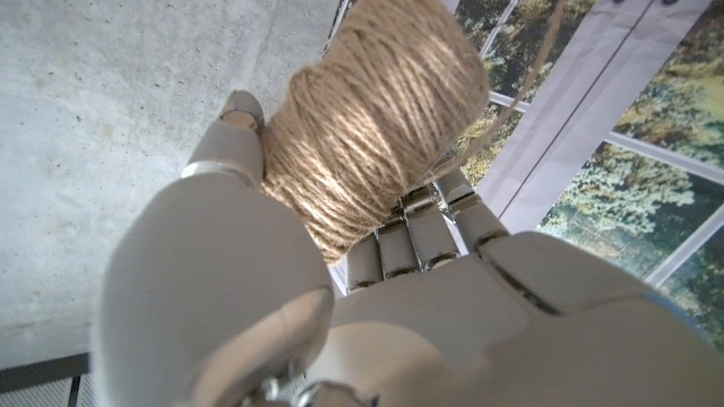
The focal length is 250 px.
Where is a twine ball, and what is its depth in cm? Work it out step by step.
Location: (373, 113)
Endpoints: (307, 65), (430, 171)
Span in pixels = sqrt((430 - 307)^2 + (171 - 65)^2) = 162 px
Real span: about 5.9 cm
Depth = focal length * real span / span in pixels = 250 * 5.9 / 162 = 9.1 cm
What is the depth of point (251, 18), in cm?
71.8
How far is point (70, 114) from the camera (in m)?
0.622
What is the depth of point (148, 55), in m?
0.643
